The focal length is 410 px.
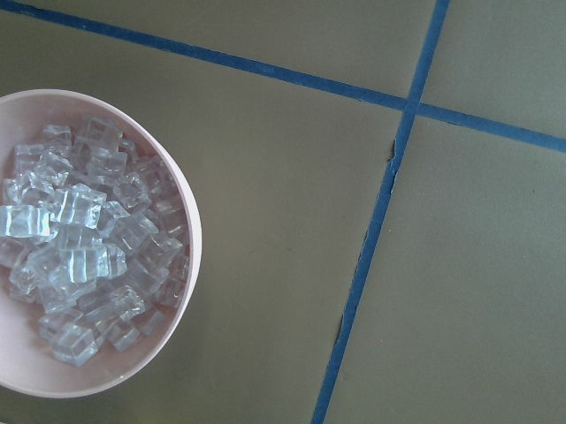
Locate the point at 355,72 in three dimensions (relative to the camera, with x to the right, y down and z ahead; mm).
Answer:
(59, -113, 335)

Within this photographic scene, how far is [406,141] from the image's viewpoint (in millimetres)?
332

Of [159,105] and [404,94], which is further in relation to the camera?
[159,105]

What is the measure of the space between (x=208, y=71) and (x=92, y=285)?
0.196 meters

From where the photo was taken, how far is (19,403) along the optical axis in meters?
0.378

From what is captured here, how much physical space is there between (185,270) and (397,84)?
222mm

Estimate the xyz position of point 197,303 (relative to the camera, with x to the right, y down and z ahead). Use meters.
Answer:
(-0.075, 0.081, 0.357)

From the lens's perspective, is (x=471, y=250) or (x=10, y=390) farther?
(x=10, y=390)

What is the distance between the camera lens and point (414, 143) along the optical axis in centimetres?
33.1

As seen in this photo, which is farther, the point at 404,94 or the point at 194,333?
the point at 194,333

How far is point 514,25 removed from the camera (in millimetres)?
319

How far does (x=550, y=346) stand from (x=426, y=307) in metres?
0.101

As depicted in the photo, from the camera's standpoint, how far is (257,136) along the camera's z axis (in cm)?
34.6

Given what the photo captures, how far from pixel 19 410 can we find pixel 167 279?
22.6 cm

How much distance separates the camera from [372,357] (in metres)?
0.341

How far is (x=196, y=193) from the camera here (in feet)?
1.159

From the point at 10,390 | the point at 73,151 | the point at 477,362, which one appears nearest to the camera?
the point at 73,151

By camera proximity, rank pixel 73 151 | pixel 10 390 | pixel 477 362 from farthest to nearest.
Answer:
pixel 10 390 → pixel 477 362 → pixel 73 151

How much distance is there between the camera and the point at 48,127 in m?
0.309

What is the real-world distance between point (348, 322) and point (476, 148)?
175 mm

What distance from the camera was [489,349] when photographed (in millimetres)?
331

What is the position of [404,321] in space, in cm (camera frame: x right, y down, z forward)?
(9.9, 9.2, 33.7)

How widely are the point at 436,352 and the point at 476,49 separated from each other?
0.246m
